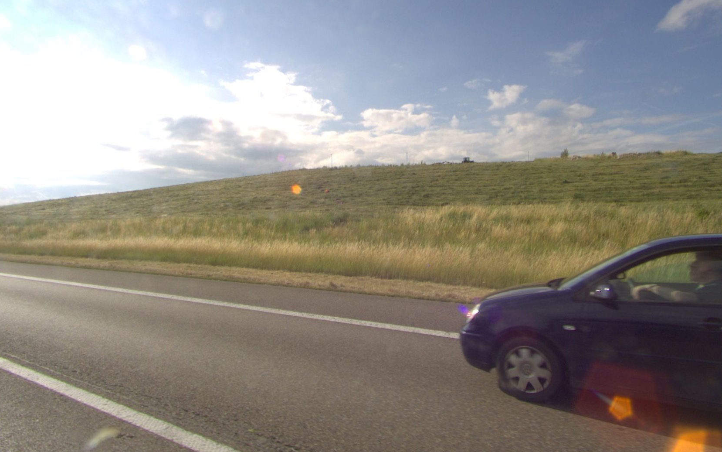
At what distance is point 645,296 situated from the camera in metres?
3.07

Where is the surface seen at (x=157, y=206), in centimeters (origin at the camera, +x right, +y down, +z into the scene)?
(-3105, -284, 6639)

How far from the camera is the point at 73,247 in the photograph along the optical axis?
25.7 metres

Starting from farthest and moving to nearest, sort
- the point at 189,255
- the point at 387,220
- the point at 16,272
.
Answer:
the point at 387,220
the point at 189,255
the point at 16,272

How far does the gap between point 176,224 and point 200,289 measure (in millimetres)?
34997

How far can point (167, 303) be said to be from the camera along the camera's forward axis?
8848 mm

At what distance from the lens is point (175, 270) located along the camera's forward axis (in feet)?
50.8

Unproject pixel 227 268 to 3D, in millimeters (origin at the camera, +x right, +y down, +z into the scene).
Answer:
(-5106, 1569, 16528)

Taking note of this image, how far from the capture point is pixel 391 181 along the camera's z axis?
213 ft

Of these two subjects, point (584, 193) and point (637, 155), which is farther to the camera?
point (637, 155)

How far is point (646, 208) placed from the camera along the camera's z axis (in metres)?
26.0

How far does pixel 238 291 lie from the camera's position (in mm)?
10486

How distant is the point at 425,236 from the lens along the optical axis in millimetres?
22890

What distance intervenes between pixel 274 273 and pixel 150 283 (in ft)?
13.3

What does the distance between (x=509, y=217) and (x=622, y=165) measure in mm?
39695

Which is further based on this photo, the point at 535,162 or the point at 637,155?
the point at 535,162

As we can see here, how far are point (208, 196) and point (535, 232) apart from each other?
6411 cm

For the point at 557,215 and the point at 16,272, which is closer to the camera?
the point at 16,272

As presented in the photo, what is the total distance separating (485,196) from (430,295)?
33892 mm

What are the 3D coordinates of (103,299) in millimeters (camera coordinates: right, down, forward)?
(-5458, 1496, 9232)

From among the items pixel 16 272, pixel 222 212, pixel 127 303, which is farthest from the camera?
pixel 222 212

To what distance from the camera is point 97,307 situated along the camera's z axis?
8.19 meters

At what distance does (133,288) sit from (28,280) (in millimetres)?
4102
